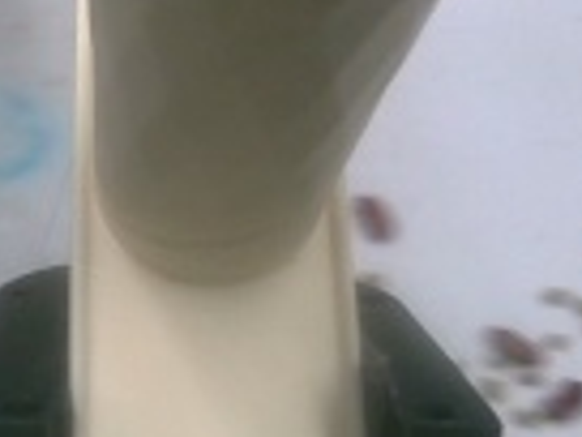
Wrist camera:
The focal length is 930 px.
Work out how far the spot at (498,349) is from the camera's viewpoint.
=> about 26.0cm
For my depth test, please say which of the spot at (156,366) and the spot at (468,370) is the farther object.
=> the spot at (468,370)
How far from the camera would you say the spot at (211,130) is?
=> about 8.0cm
I want to know how far the spot at (293,387) is from the camera.
=> about 9.0cm
Taking depth into account, what's the distance between the spot at (468,370) and the spot at (293,387)?
=> about 17.1cm
Distance of the spot at (164,404) from the lens?
=> about 8.7cm
